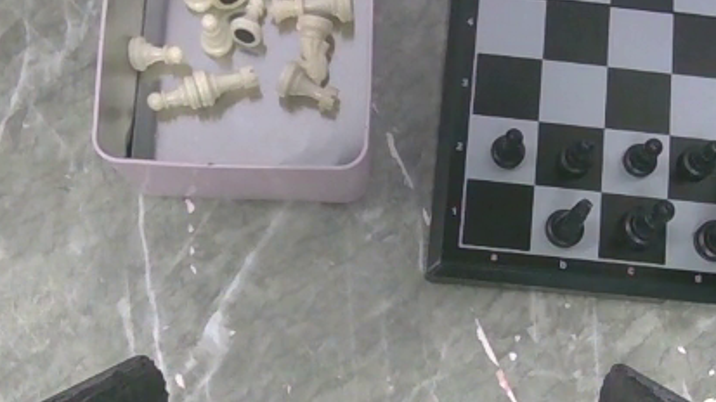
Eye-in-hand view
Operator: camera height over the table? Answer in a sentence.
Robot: The camera is 0.350 m above the table.
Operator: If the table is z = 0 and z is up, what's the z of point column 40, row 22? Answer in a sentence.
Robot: Measured up from the table, point column 40, row 22 is at 0.000 m.
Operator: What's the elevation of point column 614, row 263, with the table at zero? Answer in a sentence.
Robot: Measured up from the table, point column 614, row 263 is at 0.016 m.
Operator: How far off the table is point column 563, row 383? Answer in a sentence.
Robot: Relative to the table, the height of point column 563, row 383 is 0.000 m.
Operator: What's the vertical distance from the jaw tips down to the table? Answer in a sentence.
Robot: The tool tip's height over the table is 0.199 m.
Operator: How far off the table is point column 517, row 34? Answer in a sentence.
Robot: Point column 517, row 34 is 0.016 m above the table.
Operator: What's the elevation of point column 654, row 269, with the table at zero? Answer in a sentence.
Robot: Point column 654, row 269 is 0.016 m above the table.
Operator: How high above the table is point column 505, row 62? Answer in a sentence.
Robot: Measured up from the table, point column 505, row 62 is at 0.016 m.
